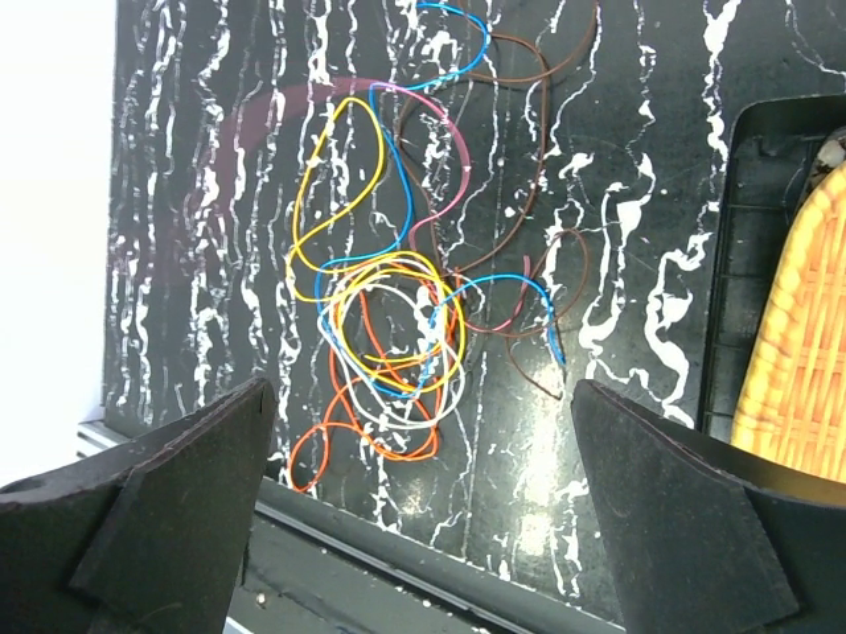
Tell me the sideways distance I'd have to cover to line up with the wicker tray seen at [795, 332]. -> Right by 158 mm
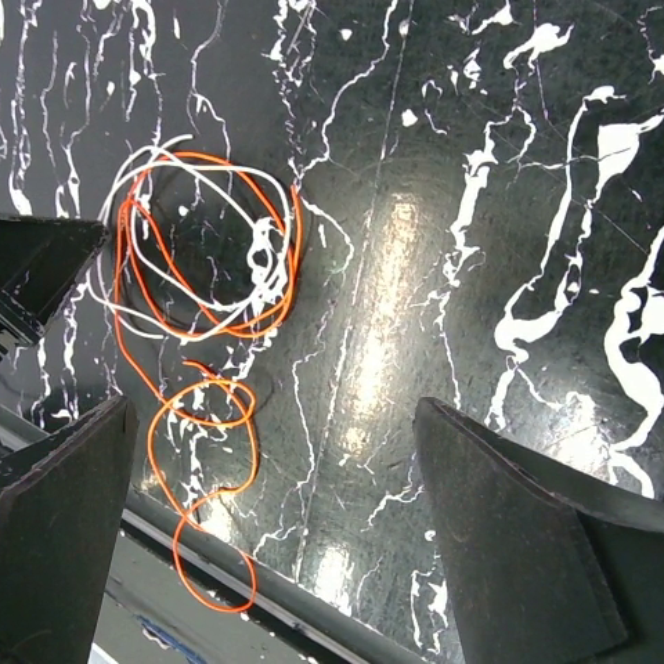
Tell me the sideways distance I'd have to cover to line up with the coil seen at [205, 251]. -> Left by 40 mm
